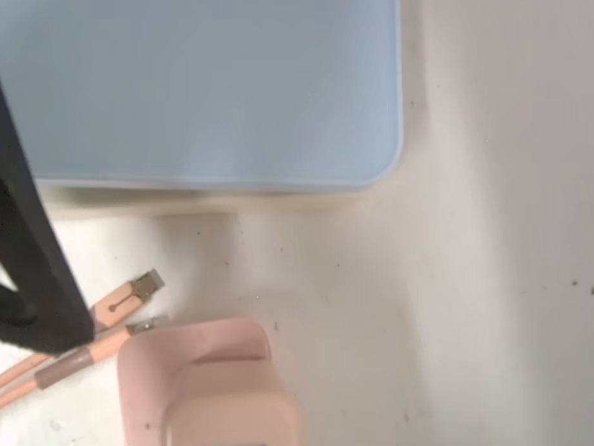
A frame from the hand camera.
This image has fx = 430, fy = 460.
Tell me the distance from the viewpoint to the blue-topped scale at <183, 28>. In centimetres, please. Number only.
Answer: 11.9
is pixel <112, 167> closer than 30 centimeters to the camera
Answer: yes
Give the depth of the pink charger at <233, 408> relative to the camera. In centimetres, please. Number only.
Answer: 7.2
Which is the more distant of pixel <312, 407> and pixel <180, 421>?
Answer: pixel <312, 407>
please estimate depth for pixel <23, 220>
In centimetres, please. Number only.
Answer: 6.7
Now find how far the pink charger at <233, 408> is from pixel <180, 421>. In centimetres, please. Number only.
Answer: 1.0
